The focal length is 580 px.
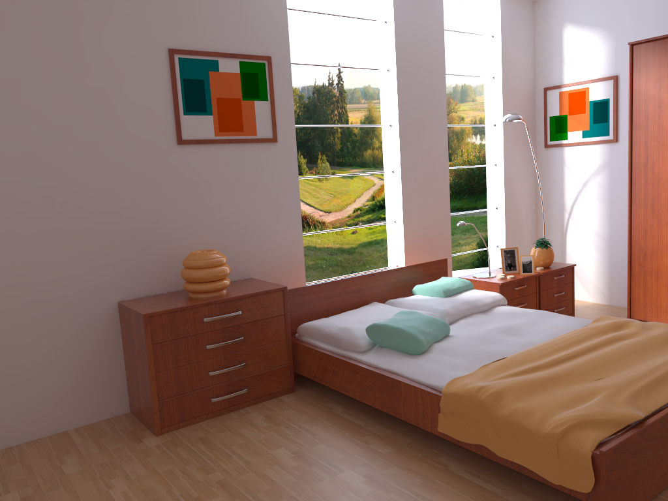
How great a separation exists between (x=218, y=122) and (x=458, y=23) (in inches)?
170

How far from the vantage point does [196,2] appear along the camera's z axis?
323cm

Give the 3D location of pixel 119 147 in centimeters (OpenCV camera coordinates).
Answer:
(-113, -54, 304)

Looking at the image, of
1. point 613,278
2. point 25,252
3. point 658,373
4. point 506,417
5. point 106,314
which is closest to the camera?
point 506,417

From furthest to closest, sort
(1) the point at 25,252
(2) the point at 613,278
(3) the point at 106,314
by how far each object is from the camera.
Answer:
1. (2) the point at 613,278
2. (3) the point at 106,314
3. (1) the point at 25,252

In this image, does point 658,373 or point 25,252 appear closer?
point 658,373

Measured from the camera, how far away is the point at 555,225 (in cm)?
513

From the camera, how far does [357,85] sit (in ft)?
20.8

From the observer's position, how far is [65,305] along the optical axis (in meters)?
2.94

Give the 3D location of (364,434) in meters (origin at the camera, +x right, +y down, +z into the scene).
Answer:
(0.14, 0.87, 2.74)

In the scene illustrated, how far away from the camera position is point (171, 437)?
2.83m

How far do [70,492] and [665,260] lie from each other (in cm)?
383

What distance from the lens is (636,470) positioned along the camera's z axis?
1.99 metres

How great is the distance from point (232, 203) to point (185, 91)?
685 millimetres

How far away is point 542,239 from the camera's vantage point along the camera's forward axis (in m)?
4.35

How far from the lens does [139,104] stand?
3.09m

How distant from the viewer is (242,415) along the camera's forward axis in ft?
9.96

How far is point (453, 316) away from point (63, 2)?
2.65m

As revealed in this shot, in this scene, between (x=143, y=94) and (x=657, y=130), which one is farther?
(x=657, y=130)

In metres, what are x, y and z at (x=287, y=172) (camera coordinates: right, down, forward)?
(-0.30, -0.49, 3.66)

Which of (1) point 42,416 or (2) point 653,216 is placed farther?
(2) point 653,216

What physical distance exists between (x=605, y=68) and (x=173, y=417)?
4.10 m

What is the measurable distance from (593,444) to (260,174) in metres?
2.37
